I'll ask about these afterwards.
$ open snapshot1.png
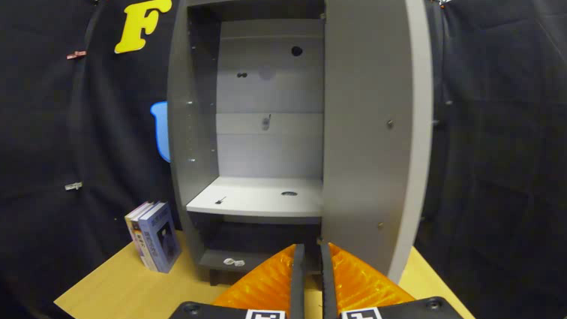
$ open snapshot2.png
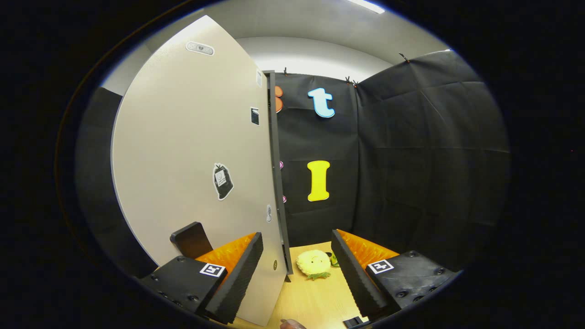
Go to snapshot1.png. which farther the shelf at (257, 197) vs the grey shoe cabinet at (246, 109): the grey shoe cabinet
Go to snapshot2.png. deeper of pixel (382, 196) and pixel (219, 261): pixel (382, 196)
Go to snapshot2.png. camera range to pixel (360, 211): 107.7 centimetres
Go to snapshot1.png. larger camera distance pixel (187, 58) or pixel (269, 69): pixel (269, 69)
